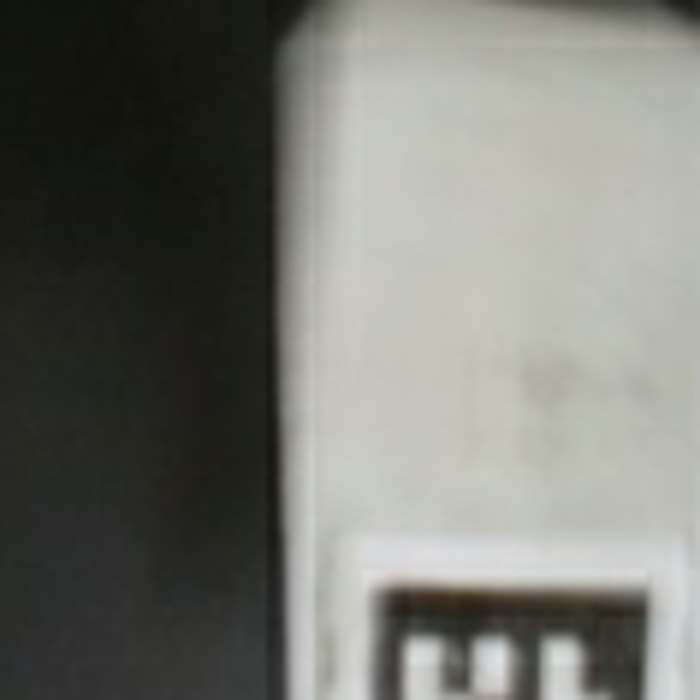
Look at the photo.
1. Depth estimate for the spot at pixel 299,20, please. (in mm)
88 millimetres
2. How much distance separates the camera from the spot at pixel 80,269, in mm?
92 millimetres
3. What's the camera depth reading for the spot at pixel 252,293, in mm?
92 millimetres
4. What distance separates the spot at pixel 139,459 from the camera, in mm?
95 millimetres
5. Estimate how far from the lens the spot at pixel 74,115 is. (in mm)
90 millimetres
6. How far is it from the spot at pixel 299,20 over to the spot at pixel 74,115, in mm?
22 millimetres
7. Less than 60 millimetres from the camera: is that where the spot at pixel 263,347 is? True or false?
false
